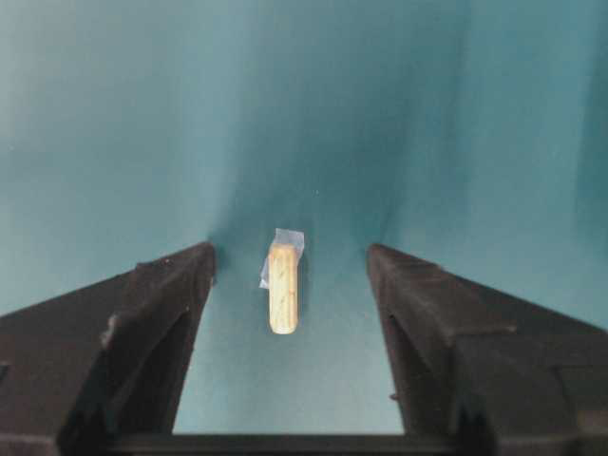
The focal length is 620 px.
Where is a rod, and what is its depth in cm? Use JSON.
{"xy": [282, 288], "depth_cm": 17.8}
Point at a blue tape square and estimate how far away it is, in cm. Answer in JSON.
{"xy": [288, 240], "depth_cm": 18.0}
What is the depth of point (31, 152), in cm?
17.3
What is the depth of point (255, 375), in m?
0.19
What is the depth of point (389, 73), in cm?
17.2
